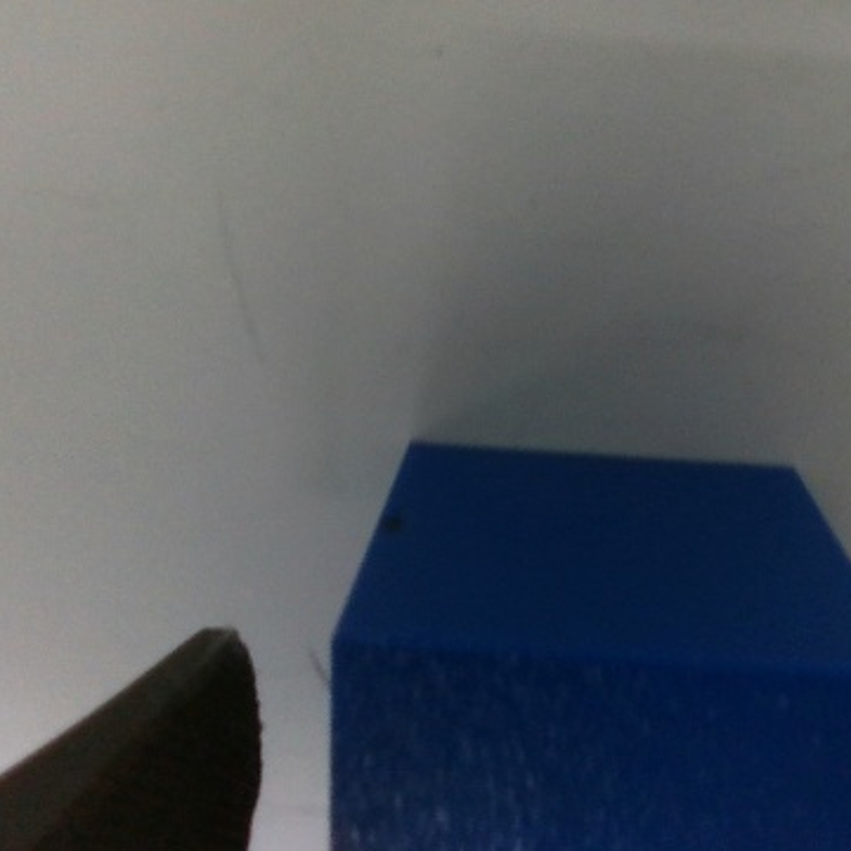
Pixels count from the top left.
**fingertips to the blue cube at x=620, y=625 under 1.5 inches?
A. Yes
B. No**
A.

